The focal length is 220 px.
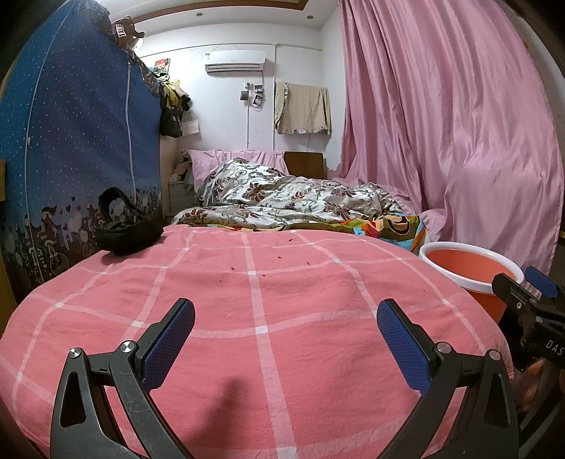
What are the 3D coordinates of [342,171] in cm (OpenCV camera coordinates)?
(61.8, -70.2, 214.9)

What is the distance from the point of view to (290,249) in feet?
1.075

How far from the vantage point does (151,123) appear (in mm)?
1361

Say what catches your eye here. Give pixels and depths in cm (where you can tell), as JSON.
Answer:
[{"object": "pink curtain", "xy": [441, 141], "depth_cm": 81.6}, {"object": "black pouch", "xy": [126, 229], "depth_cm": 26.4}, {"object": "rumpled floral quilt", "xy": [283, 201], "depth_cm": 117.3}, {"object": "orange bin", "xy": [469, 268]}, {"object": "pink checked bedspread", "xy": [268, 318], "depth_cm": 17.2}]

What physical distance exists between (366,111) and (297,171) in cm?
126.2

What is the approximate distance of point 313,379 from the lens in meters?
0.111

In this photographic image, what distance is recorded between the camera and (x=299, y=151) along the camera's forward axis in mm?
2704

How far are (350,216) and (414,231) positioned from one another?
0.342 metres

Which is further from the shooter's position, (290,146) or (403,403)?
(290,146)

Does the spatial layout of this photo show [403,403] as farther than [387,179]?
No

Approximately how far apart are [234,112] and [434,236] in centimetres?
266.8

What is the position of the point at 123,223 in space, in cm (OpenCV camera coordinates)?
(-26.5, -2.4, 28.6)

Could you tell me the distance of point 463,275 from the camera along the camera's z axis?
17.20 inches

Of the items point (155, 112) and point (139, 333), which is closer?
point (139, 333)

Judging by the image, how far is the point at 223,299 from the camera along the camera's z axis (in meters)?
0.193

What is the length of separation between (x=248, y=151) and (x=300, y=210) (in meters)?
1.839

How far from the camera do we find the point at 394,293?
207 mm

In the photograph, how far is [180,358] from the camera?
0.396 ft
